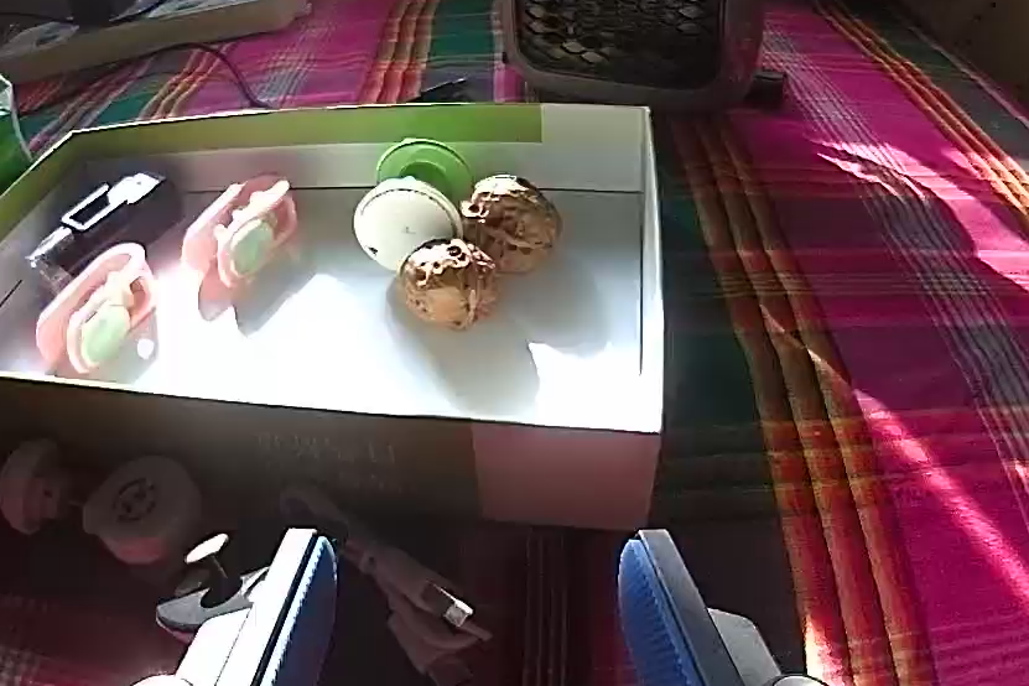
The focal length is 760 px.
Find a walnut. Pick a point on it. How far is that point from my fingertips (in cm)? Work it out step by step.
Where the fingertips would meet: at (474, 568), depth: about 12.9 cm
Walnut: at (513, 222), depth: about 22.6 cm
Forward = object depth - fingertip depth = 22.6 - 12.9 = 9.7 cm
Right of the fingertips: about 1.2 cm
Down from the fingertips: about -7.7 cm
Straight-line distance = sqrt(forward^2 + right^2 + down^2) = sqrt(9.7^2 + 1.2^2 + (-7.7)^2) = 12.4 cm
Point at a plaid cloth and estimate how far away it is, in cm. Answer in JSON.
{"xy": [981, 468], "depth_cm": 16.9}
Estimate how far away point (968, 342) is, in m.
0.20
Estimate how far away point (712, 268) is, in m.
0.24
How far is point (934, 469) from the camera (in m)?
0.17
